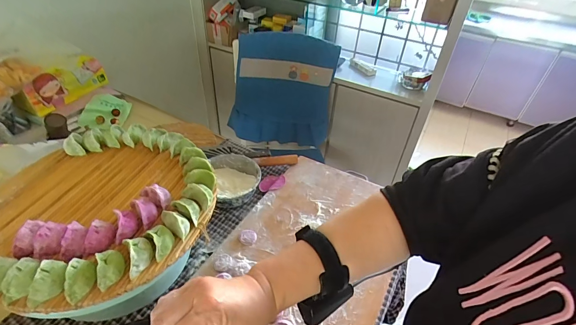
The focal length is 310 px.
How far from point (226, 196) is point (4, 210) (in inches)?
15.80

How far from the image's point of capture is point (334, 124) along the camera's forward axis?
1418 millimetres

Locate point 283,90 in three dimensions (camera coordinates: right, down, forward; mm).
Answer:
(-18, -303, 1318)

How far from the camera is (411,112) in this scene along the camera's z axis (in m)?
1.227

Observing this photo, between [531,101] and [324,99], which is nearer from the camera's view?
[324,99]

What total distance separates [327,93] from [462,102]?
1338 mm

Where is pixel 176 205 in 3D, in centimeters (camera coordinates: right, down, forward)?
(-19.3, 7.4, 54.2)

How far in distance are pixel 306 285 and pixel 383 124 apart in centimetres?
107.1

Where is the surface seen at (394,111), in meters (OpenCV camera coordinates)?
(0.425, -0.204, 1.254)

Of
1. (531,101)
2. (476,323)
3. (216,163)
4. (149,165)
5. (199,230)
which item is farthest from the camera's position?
(531,101)

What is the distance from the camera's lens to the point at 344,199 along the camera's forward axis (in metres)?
0.799

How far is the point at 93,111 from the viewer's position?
3.420ft

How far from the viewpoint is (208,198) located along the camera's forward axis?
56.3 centimetres

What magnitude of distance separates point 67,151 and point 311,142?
1.004 meters

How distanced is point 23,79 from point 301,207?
2.782 ft

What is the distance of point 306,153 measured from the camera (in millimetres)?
1458

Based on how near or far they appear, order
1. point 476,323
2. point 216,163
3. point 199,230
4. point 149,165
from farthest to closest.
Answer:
point 216,163, point 149,165, point 199,230, point 476,323

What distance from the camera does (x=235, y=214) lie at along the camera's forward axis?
777 mm

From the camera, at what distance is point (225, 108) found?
5.429 ft

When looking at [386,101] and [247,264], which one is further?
[386,101]

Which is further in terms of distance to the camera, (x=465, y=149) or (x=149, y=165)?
(x=465, y=149)

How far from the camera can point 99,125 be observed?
3.354 feet

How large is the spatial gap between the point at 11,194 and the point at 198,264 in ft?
1.195
